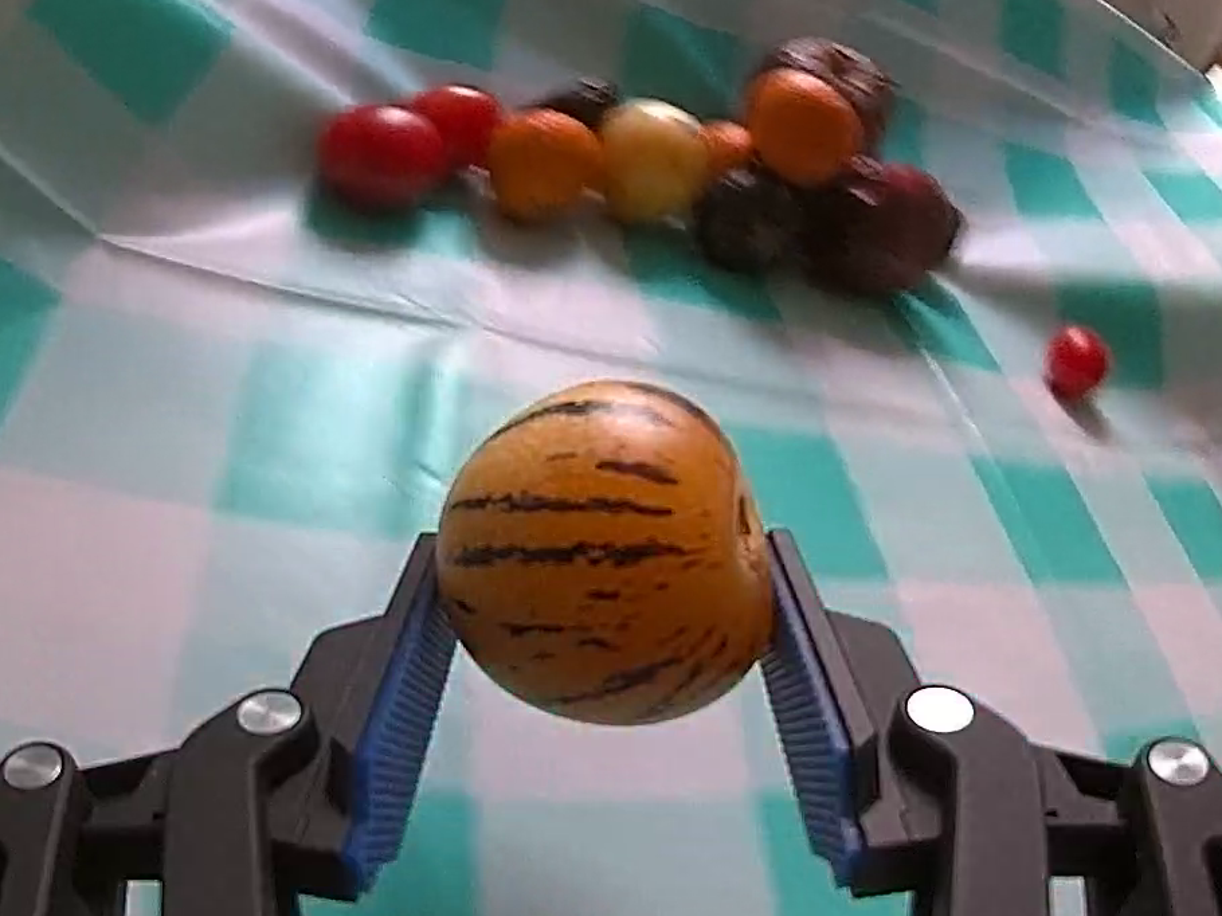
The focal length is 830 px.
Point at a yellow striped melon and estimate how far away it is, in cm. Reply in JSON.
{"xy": [600, 544], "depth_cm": 9.2}
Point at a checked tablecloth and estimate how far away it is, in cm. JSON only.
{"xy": [104, 410], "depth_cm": 16.7}
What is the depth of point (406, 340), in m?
0.220
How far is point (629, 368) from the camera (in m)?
0.244
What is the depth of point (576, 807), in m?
0.138
